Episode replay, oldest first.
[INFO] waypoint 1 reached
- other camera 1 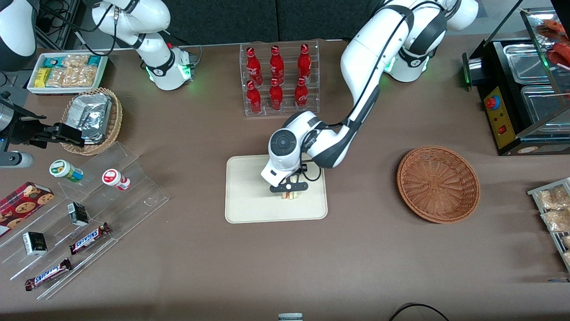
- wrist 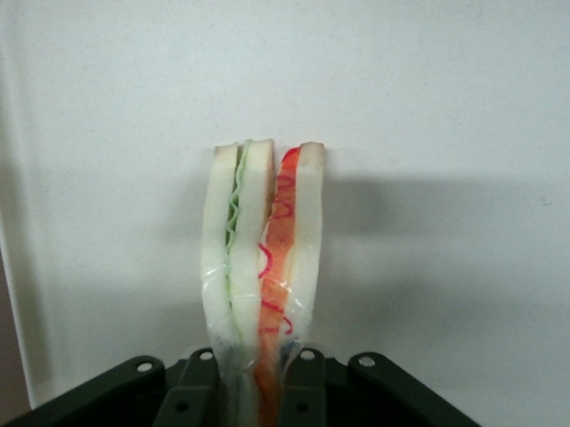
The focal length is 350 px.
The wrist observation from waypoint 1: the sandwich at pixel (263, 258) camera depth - 12.5 centimetres
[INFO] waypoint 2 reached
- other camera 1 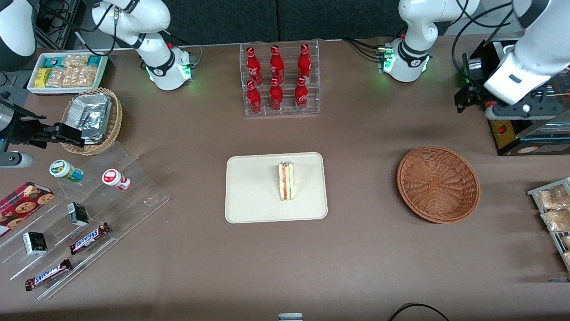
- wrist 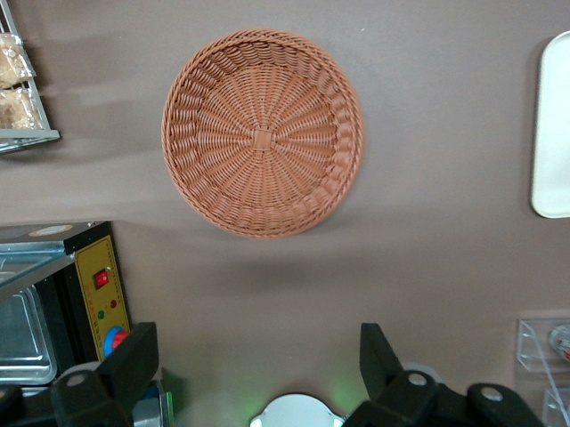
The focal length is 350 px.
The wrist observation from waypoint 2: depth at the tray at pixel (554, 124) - 50.5 centimetres
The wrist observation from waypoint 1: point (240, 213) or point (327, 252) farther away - point (327, 252)
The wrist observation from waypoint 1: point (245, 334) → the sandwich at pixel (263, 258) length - 2.7 centimetres
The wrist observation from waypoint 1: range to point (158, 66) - 16.2 centimetres
